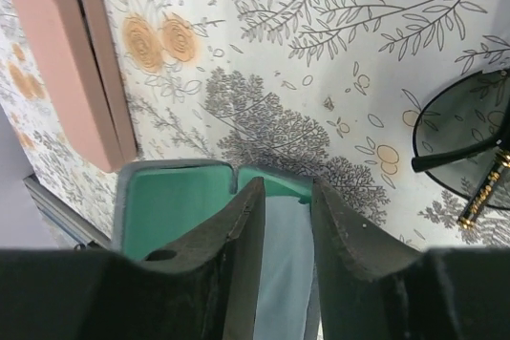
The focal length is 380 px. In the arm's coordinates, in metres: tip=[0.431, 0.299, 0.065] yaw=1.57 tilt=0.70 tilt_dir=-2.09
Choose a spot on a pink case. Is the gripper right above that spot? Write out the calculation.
Pink case: at (74, 57)
Going straight down, the gripper lands at: (348, 132)
Gap right in the picture ≈ -0.192 m
Gap up in the picture ≈ 0.011 m
Picture right, in the arm's axes = (cos(yaw), sin(yaw)) = (cos(1.57), sin(1.57)) = (0.001, 1.000)
Picture up, in the arm's axes = (-sin(yaw), cos(yaw)) = (-1.000, 0.001)
Move = gap right · picture right + gap up · picture up = -0.192 · (0.001, 1.000) + 0.011 · (-1.000, 0.001) = (-0.011, -0.192) m
New position = tip + move = (0.431, 0.299) + (-0.011, -0.192) = (0.420, 0.107) m
Length of the move = √((-0.011)² + (-0.192)²) = 0.192 m
Lined up (within 0.02 m)? 0.192 ≥ 0.02, so no
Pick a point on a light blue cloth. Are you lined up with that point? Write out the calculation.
Light blue cloth: at (287, 265)
Going straight down, the gripper lands at: (348, 132)
Gap right in the picture ≈ -0.017 m
Gap up in the picture ≈ -0.080 m
Picture right, in the arm's axes = (cos(yaw), sin(yaw)) = (cos(1.57), sin(1.57)) = (0.001, 1.000)
Picture up, in the arm's axes = (-sin(yaw), cos(yaw)) = (-1.000, 0.001)
Move = gap right · picture right + gap up · picture up = -0.017 · (0.001, 1.000) + (-0.080) · (-1.000, 0.001) = (0.080, -0.017) m
New position = tip + move = (0.431, 0.299) + (0.080, -0.017) = (0.511, 0.282) m
Length of the move = √(0.080² + (-0.017)²) = 0.082 m
Lined up (within 0.02 m)? 0.082 ≥ 0.02, so no
